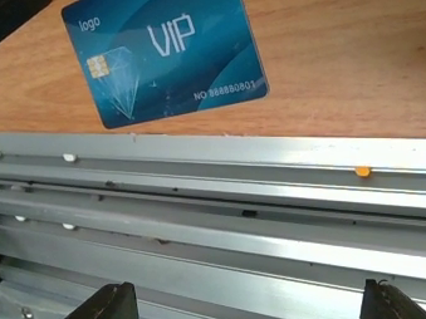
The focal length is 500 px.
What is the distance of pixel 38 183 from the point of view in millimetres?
287

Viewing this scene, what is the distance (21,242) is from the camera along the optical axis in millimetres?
295

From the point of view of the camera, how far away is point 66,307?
0.285 meters

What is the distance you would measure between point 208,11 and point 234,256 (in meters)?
0.099

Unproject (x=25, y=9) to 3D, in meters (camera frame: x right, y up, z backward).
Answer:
(-0.072, 0.058, -0.194)

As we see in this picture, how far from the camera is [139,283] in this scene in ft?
0.808

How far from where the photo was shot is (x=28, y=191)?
0.953ft

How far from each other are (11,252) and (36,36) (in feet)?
0.475

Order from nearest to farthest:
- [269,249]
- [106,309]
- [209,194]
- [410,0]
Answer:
1. [106,309]
2. [410,0]
3. [269,249]
4. [209,194]

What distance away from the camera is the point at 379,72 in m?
0.143

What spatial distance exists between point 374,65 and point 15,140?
0.199 meters

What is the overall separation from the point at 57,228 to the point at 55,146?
0.163 feet

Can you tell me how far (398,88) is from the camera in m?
0.141

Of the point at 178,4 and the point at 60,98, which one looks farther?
the point at 60,98

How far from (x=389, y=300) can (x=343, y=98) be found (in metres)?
0.081

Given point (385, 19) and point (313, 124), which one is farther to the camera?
point (313, 124)

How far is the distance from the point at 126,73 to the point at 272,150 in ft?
0.216

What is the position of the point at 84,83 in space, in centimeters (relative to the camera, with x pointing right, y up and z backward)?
(-5.5, 3.3, -21.6)

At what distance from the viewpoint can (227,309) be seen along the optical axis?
0.221 m

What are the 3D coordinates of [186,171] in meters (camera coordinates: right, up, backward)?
(-0.012, -0.005, -0.226)

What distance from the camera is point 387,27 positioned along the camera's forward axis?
0.447 ft

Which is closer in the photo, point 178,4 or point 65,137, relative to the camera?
point 178,4

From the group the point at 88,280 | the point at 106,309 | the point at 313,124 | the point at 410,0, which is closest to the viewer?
the point at 106,309
